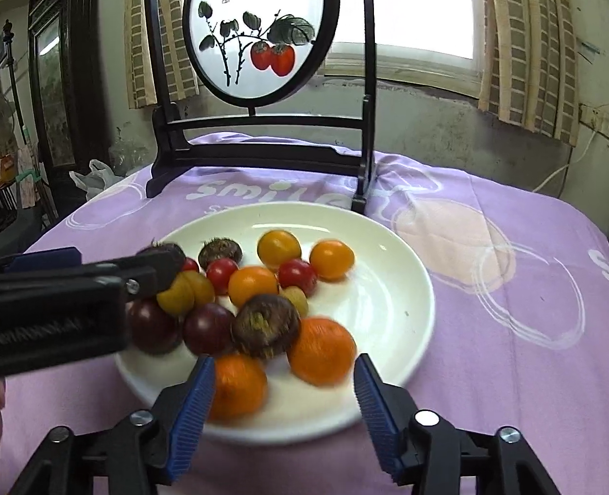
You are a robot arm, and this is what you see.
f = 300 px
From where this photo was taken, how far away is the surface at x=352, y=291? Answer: about 24.9 centimetres
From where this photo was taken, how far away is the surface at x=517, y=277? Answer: about 25.7 centimetres
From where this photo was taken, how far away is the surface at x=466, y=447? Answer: about 6.3 centimetres
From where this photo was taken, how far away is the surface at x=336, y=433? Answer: about 15.6 centimetres
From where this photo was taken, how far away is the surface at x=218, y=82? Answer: about 41.4 centimetres
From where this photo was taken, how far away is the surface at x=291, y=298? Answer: about 21.3 centimetres
